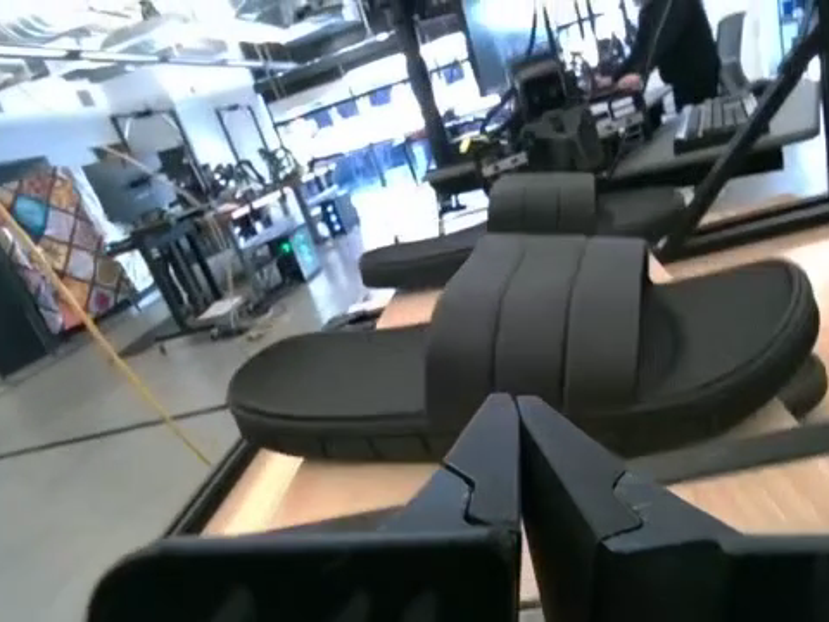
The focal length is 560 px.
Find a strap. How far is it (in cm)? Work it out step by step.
Pixel: (541, 201)
Edges: (491, 203), (596, 203)
Size in the image = 596 - 491 = 105 px
Physical size ~ 7.2 cm
Depth = focal length * physical size / size in the image = 560 * 7.2 / 105 = 38.4 cm
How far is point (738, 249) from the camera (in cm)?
70.4
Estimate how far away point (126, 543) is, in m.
2.146
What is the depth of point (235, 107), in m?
5.038
